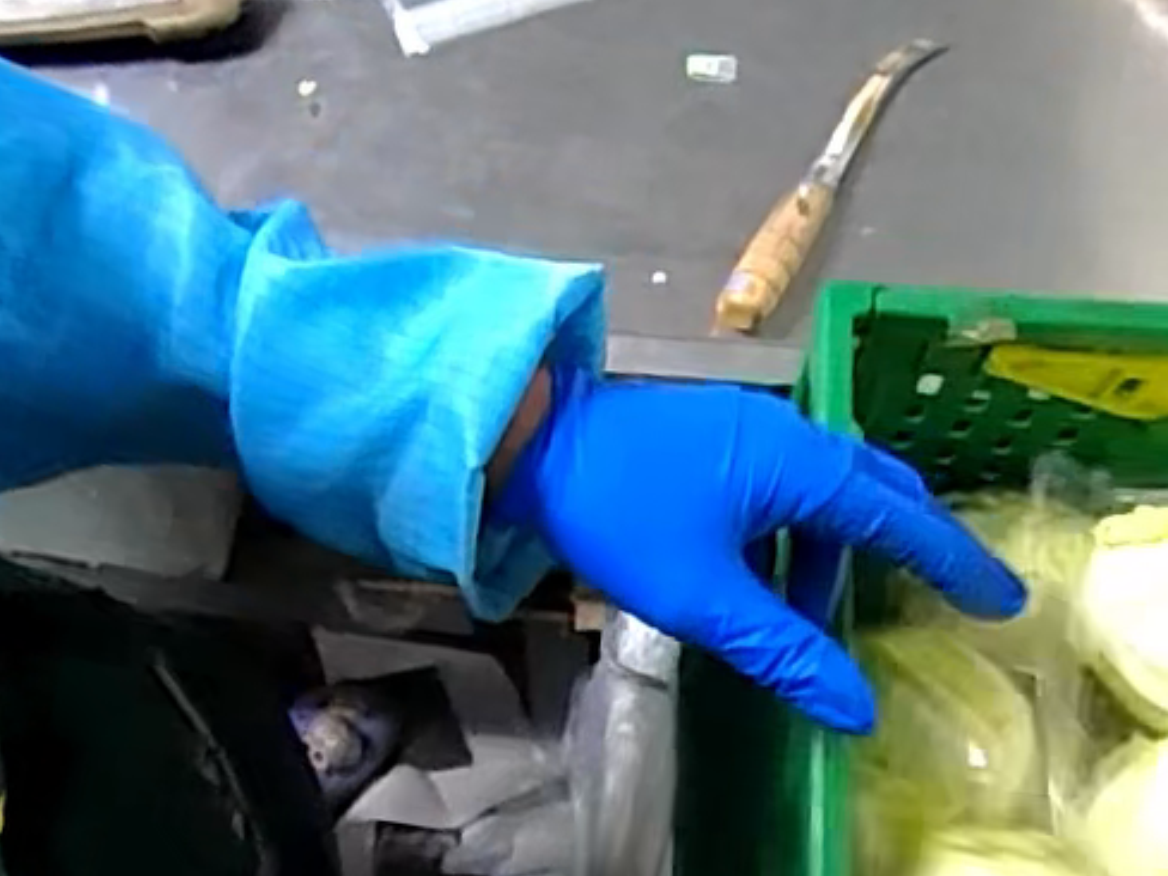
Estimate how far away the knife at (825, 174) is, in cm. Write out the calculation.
Edge pixels: (914, 41), (724, 334)
Physical size across the view ≈ 16.9 cm
Size in pixels = √((914 - 724)² + (334 - 41)²) = 349 px
Focal length ≈ 1410 px
Depth = focal length · physical size / size in pixels = 1410 · 16.9 / 349 = 68.3 cm
